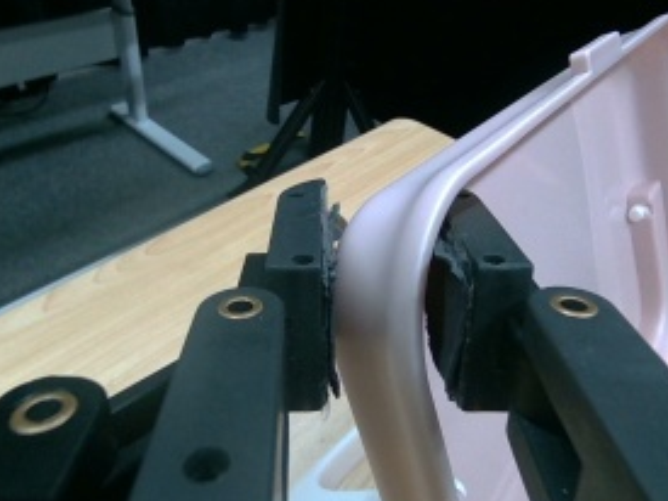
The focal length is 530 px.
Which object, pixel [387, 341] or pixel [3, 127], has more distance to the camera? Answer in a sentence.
Of pixel [387, 341] and pixel [3, 127], the more remote from the camera is pixel [3, 127].
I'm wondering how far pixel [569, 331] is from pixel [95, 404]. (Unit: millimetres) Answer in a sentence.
The 3D distance between pixel [95, 404] and pixel [569, 331] comes to 61 millimetres.
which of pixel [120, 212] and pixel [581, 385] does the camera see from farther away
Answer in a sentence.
Of pixel [120, 212] and pixel [581, 385], the one with the larger depth is pixel [120, 212].
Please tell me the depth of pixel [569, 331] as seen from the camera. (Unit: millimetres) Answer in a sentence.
The depth of pixel [569, 331] is 72 millimetres.
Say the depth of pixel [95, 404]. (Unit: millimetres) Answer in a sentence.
The depth of pixel [95, 404] is 62 millimetres.
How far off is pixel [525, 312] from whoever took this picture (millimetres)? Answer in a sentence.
Judging by eye, pixel [525, 312] is 79 millimetres from the camera.
